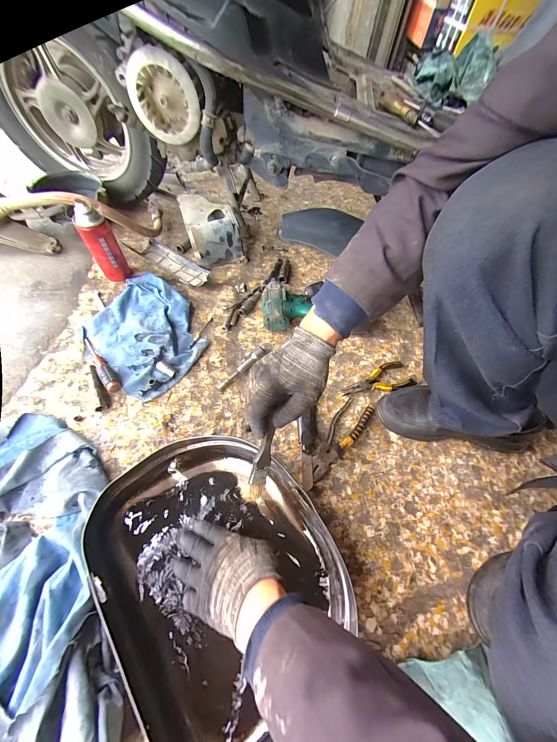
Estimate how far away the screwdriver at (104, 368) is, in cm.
53.0
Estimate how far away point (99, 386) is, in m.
0.50
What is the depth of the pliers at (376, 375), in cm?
56.0
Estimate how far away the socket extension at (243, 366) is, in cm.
55.5
